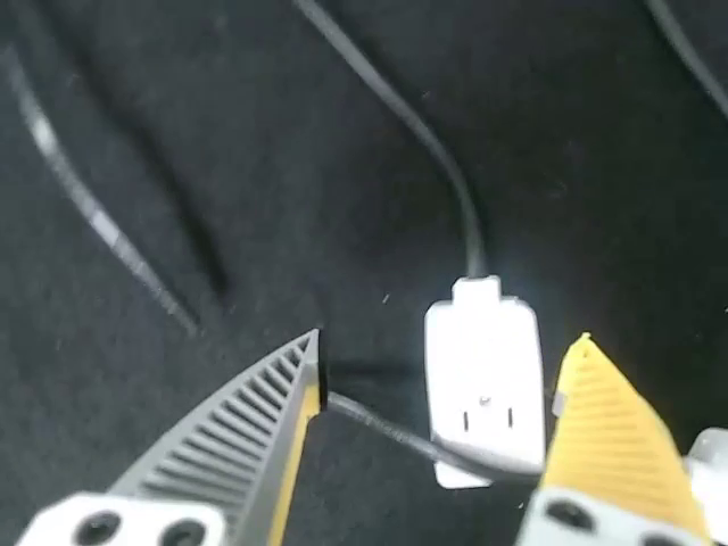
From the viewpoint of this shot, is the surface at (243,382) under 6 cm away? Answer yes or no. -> no
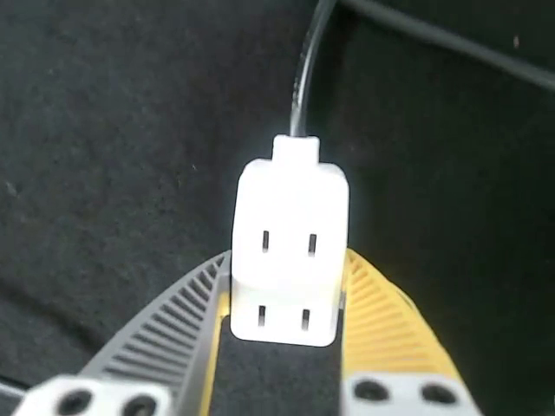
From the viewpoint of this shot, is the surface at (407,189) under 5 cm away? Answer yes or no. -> no
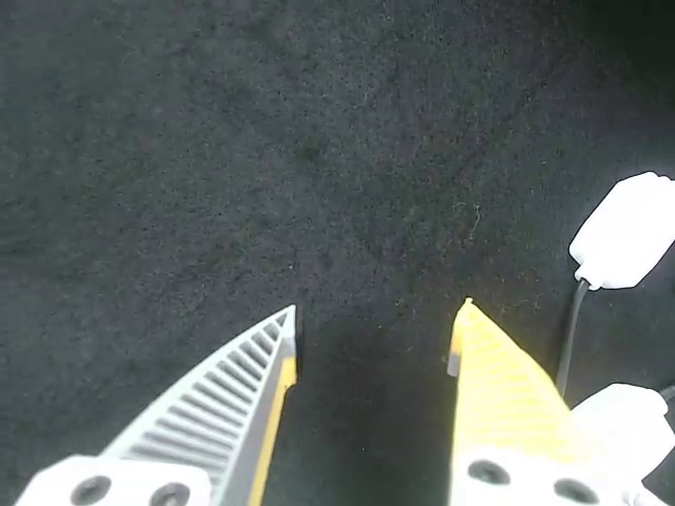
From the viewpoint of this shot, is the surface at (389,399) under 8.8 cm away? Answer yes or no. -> no
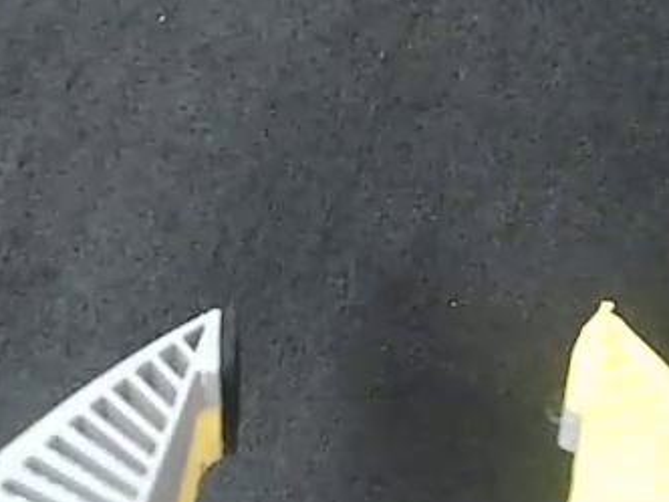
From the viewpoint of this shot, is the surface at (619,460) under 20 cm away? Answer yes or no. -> yes
